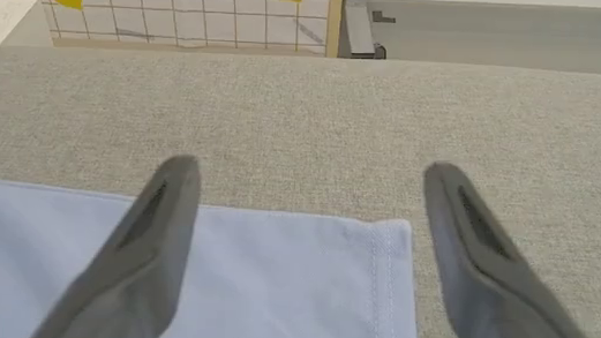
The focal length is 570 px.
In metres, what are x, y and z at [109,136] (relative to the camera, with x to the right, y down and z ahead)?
(-0.104, -0.017, 0.311)

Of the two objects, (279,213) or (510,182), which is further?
(510,182)

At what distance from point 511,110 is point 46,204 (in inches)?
10.67

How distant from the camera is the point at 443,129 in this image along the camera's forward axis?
1.101 ft

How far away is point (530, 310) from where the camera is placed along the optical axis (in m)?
0.078

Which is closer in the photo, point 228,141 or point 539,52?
point 228,141

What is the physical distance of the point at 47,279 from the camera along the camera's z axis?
241 millimetres

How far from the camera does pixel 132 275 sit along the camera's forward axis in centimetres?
7.8

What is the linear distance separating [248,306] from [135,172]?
97 millimetres

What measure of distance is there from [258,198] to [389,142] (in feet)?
0.282

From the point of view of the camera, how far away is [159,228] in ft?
0.282

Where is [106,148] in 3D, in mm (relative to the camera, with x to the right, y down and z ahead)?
(-103, -11, 303)

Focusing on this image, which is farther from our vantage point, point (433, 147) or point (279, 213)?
point (433, 147)

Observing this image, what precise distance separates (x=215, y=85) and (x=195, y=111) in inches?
1.33

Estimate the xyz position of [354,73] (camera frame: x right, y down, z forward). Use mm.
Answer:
(38, -65, 386)

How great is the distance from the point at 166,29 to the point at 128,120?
0.614m

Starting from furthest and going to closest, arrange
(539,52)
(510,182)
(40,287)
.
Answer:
(539,52) → (510,182) → (40,287)

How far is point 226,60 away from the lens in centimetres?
39.8

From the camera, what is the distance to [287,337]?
229 millimetres

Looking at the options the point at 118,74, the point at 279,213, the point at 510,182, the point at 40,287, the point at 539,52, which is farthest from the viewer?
the point at 539,52

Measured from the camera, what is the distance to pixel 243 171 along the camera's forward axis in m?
0.296

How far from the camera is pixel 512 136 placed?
334 millimetres

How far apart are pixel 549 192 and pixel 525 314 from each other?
24.3 cm
